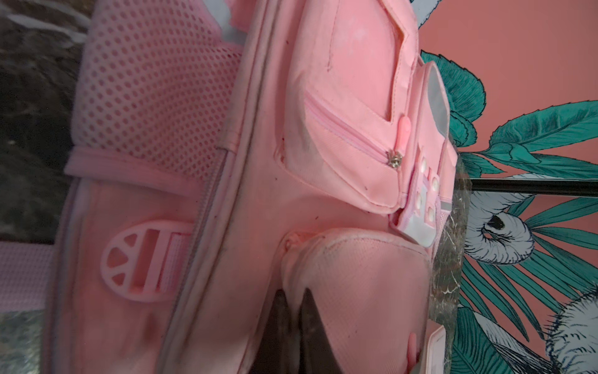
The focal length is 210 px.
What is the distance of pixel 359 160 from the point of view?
0.424ft

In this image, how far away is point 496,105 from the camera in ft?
1.452

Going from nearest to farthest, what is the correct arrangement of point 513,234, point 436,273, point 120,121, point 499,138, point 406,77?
point 120,121, point 406,77, point 436,273, point 499,138, point 513,234

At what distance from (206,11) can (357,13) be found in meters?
0.085

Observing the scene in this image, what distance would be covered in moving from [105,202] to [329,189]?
103mm

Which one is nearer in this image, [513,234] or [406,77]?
[406,77]

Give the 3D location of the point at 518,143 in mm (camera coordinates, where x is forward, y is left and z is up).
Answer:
(516, -557, 84)

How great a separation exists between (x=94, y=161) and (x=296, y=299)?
94 mm

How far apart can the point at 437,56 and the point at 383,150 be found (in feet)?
1.225

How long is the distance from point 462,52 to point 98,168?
517mm

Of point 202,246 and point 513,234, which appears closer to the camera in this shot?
point 202,246

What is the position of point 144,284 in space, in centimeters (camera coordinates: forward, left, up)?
(9.4, 6.7, -4.4)

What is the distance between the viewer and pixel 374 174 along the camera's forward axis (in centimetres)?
14.0

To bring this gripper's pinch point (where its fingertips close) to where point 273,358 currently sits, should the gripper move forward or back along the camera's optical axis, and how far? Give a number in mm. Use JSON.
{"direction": "back", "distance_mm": 35}

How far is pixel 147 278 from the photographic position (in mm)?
94

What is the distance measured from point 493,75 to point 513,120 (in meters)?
0.147

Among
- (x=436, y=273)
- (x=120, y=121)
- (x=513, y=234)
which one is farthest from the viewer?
(x=513, y=234)

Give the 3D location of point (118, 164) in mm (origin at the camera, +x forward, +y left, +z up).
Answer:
(85, 70, 6)

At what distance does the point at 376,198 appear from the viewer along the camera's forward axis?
0.143m

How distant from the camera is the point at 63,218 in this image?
0.088 m

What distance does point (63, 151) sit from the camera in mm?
94

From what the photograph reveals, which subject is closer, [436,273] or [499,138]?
[436,273]

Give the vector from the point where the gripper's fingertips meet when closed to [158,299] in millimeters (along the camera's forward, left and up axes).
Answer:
(2, 61, -1)

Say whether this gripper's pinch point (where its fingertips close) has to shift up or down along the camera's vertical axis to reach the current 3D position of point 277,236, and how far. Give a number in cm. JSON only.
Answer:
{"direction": "up", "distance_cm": 2.5}

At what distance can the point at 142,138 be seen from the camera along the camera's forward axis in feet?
0.291

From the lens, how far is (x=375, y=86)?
5.68 inches

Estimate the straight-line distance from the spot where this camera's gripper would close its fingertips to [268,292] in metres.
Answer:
0.012
